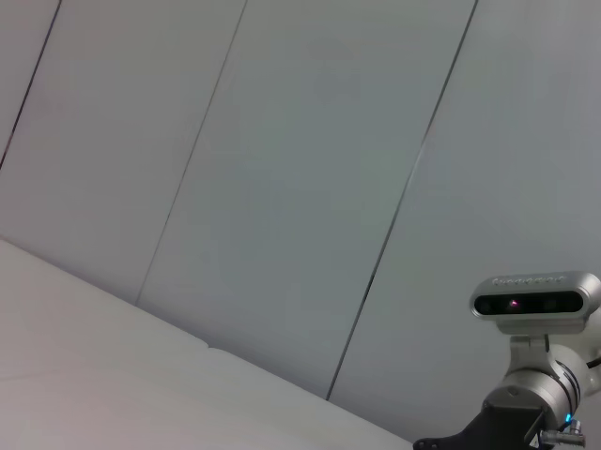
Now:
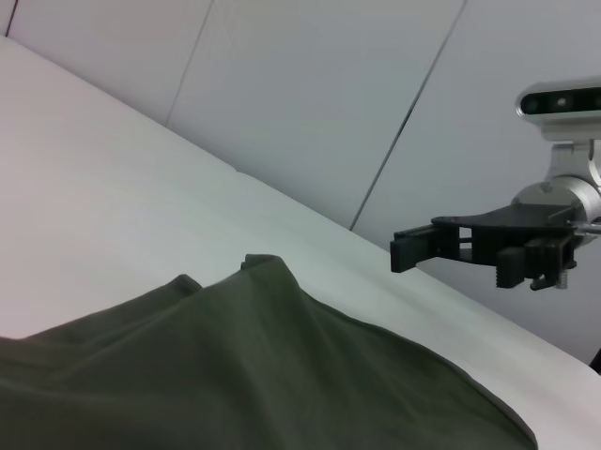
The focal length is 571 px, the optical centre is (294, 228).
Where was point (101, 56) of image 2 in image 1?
[73, 242]
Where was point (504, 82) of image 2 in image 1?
[455, 253]
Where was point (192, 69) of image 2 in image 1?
[161, 250]
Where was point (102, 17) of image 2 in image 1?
[75, 206]
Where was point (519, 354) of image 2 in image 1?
out of view
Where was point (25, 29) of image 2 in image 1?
out of view
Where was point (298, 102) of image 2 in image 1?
[265, 277]
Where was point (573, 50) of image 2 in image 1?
[512, 222]
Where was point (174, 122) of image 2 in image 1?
[144, 301]
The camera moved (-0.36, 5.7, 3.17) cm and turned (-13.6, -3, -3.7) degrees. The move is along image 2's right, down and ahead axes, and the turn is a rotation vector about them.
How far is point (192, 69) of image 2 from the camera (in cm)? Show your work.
Same point in image 1: (161, 250)
Lens distortion: small
Without the rotation = (161, 250) rotated by (13.6, 3, 3.7) degrees = (193, 106)
Parallax in y = 106 - 69 = 37 px
Pixels from centre = 106 - 228 = -122 px
Depth = (focal length × move down - pixels from centre × move ahead) / parallax = (571 × 5.7 - (-122) × 3.17) / 37 = (3254.7 - (-386.74)) / 37 = 3641.44 / 37 = 98.4 cm
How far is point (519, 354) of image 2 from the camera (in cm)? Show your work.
Same point in image 1: out of view, so can't triangulate
Depth ≈ 67.2 cm
